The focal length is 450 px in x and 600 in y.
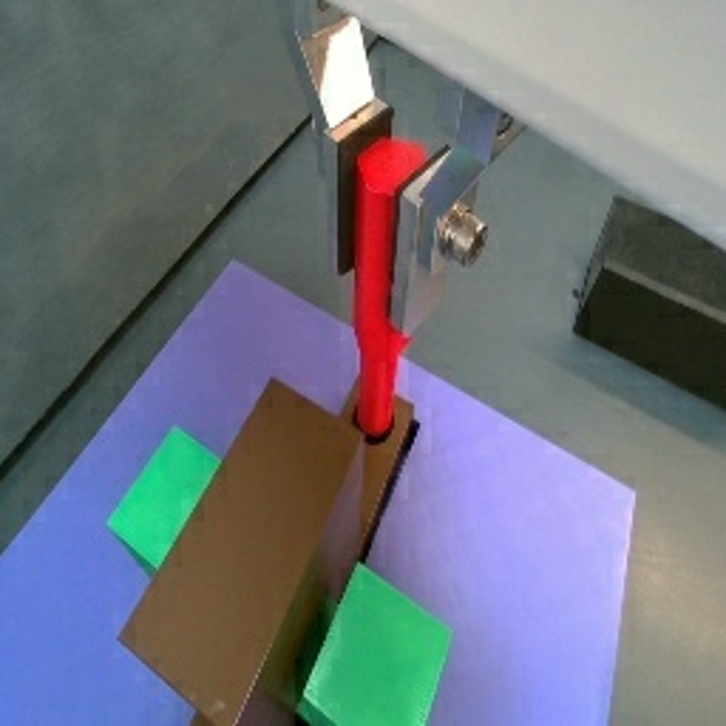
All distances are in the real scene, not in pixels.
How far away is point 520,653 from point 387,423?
0.276 feet

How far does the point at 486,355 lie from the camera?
0.996 feet

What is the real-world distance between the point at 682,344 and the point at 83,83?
0.410 metres

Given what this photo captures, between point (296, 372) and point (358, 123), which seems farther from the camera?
point (296, 372)

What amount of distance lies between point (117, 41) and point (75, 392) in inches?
7.39

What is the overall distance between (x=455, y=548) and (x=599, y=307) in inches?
7.22

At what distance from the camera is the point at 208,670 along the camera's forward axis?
3.62 inches

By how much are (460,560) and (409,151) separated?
0.408 feet

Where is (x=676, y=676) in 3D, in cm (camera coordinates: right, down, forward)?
(15.7, 11.3, 21.5)

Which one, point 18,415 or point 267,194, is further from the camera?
point 267,194

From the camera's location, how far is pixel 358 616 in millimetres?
120

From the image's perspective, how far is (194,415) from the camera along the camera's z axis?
0.213m

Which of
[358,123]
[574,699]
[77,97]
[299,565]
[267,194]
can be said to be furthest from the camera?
[267,194]

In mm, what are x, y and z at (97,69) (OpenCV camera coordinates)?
(-175, -152, 300)

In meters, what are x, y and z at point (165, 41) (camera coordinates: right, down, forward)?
(-0.143, -0.185, 0.334)

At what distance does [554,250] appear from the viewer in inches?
14.02

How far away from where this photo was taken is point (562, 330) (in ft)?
1.039

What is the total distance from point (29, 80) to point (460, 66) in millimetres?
314

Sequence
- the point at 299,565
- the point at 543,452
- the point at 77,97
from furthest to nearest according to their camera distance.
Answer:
1. the point at 77,97
2. the point at 543,452
3. the point at 299,565

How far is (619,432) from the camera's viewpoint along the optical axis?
0.913 ft

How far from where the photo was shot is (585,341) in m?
0.312

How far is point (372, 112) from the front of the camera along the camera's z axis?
12.9 centimetres
